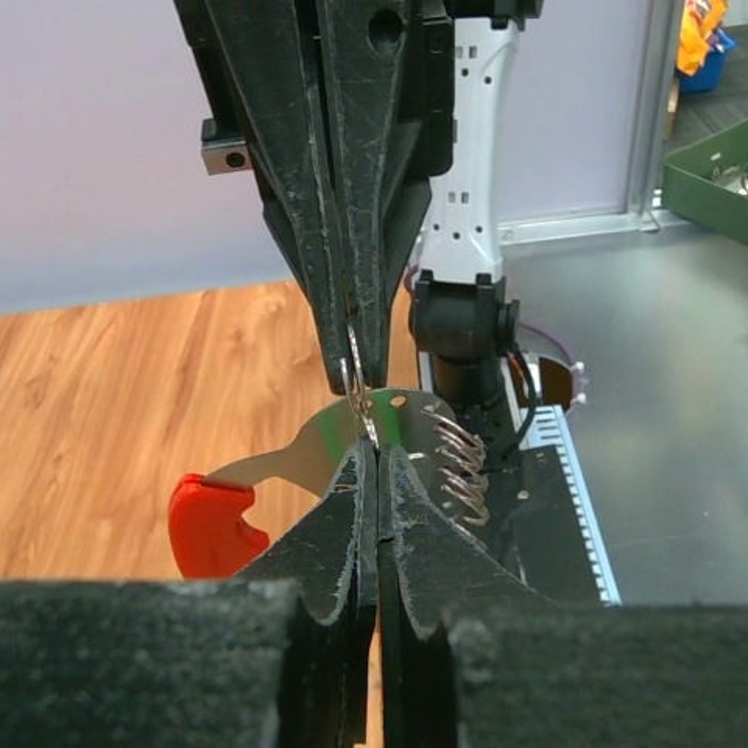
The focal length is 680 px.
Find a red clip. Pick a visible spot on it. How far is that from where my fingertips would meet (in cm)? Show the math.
Where the fingertips would meet: pixel (376, 459), depth ≈ 14.9 cm
Red clip: pixel (217, 544), depth ≈ 18.5 cm
Forward = object depth − fingertip depth = 18.5 − 14.9 = 3.6 cm
Right of the fingertips ≈ -4.4 cm
Down from the fingertips ≈ 2.8 cm
Straight-line distance = √(forward² + right² + down²) = √(3.6² + (-4.4)² + 2.8²) = 6.3 cm
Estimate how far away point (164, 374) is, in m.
0.748
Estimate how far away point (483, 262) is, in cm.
53.5
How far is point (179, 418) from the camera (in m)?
0.695
